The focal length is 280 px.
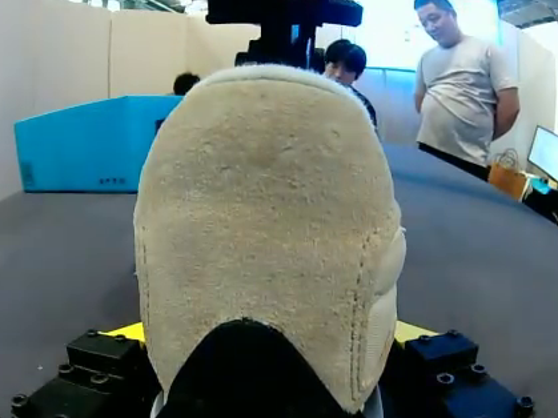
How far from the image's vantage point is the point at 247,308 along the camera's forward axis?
0.058 m

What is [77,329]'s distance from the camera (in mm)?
126

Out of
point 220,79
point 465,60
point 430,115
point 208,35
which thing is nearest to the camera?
point 220,79

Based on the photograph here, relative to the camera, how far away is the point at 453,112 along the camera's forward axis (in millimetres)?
896

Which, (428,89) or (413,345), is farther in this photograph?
(428,89)

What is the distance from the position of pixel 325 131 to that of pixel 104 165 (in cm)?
40.2

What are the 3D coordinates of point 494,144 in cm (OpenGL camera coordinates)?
(154.8, 46.6, -154.7)

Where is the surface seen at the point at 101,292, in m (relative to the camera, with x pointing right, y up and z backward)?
(-0.124, -0.058, -0.163)

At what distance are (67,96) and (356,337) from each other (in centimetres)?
237.0

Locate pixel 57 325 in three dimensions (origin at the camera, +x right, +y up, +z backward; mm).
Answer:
(-138, -73, -124)

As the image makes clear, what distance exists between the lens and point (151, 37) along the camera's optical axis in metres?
2.051

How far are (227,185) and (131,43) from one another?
8.884 ft

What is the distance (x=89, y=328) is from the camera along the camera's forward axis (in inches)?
5.10

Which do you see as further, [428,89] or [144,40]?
[144,40]

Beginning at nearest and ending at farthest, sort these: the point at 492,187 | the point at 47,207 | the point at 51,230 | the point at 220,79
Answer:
the point at 220,79 → the point at 51,230 → the point at 47,207 → the point at 492,187

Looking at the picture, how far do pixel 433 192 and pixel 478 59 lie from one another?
83.6cm

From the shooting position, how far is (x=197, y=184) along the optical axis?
0.061 metres

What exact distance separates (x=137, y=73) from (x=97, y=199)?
7.680ft

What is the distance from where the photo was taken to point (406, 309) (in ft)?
0.521

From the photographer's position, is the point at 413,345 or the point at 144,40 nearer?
the point at 413,345

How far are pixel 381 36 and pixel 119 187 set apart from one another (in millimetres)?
1930

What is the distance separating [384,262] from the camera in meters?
0.061

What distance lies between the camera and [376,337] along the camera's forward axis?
0.202 feet
